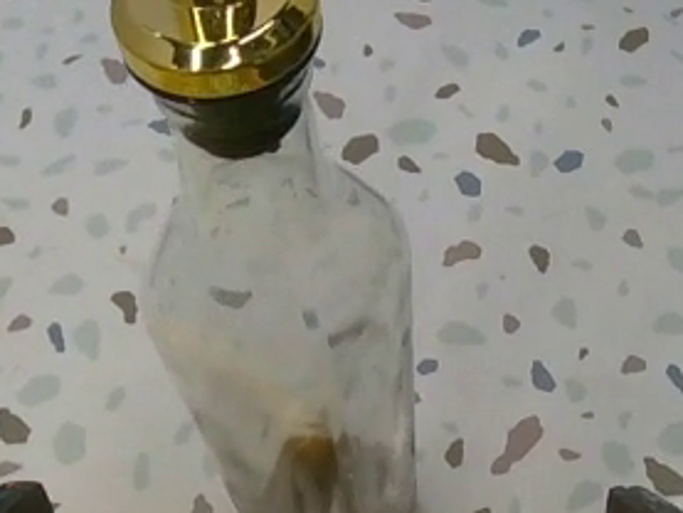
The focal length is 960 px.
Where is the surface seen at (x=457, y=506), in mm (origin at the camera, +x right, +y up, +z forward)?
(47, -101, 377)

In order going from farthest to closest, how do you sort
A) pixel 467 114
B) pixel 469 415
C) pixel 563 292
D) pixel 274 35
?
1. pixel 467 114
2. pixel 563 292
3. pixel 469 415
4. pixel 274 35

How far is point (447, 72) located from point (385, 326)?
0.304 meters

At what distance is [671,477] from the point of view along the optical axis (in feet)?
1.237

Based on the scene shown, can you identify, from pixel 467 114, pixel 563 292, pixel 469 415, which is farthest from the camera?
pixel 467 114

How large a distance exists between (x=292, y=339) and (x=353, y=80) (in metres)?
0.314

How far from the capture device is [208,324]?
0.221 m

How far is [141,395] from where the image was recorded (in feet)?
1.369

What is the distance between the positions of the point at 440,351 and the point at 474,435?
43mm

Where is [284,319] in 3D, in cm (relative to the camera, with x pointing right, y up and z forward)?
(-1.3, -1.5, 21.8)

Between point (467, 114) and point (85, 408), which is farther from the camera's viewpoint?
point (467, 114)

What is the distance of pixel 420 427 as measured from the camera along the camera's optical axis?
39.8 cm

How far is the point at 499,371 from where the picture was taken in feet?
1.347

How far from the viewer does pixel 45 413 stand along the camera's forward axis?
0.416m

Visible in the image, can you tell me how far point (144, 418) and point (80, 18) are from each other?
0.841 feet

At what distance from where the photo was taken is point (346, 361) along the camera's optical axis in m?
0.231

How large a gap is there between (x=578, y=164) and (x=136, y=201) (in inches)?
8.53

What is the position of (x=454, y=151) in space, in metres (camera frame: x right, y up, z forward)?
(0.057, 0.051, 0.483)

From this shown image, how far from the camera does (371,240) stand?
0.735 feet

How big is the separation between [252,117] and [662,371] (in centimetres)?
29.0

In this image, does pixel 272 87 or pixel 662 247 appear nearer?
pixel 272 87

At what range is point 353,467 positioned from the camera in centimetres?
27.5
